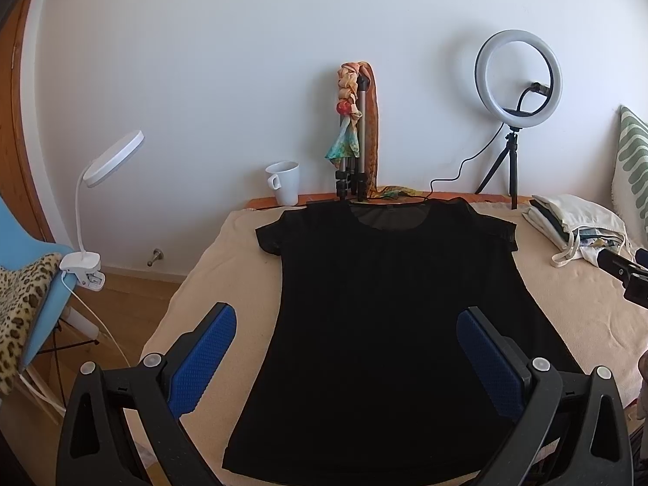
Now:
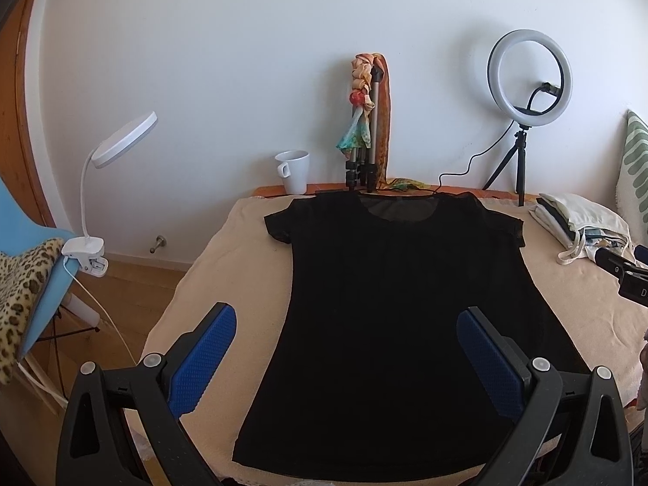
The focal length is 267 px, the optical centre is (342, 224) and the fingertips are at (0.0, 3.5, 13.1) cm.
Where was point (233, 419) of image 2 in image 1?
[225, 425]
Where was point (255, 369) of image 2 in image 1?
[246, 378]
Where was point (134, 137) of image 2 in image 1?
[123, 156]
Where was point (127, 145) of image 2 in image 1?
[116, 164]
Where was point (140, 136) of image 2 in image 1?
[130, 154]
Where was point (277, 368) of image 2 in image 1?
[268, 376]
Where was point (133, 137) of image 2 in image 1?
[122, 156]
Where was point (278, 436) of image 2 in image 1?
[267, 443]
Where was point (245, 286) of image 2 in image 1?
[238, 296]
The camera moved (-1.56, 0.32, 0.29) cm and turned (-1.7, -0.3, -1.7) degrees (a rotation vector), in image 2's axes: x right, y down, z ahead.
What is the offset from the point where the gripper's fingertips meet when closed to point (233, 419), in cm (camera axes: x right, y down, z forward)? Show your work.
In image 1: (225, 425)
Lens distortion: too large to triangulate
Depth ≈ 19.1 cm
Right of the camera ≈ -10.6 cm
Down from the camera ≈ 18.9 cm
Offset = (right, down, depth) - fingertips = (-10.6, 18.9, 19.1) - (0.0, 3.5, 13.1) = (-10.6, 15.4, 6.0) cm
Between the fingers? no
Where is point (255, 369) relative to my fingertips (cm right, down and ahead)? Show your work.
In image 1: (246, 378)
Lens distortion: too large to triangulate
Depth ≈ 24.4 cm
Right of the camera ≈ -9.4 cm
Down from the camera ≈ 15.5 cm
Offset = (right, down, depth) - fingertips = (-9.4, 15.5, 24.4) - (0.0, 3.5, 13.1) = (-9.4, 12.0, 11.3) cm
Between the fingers? no
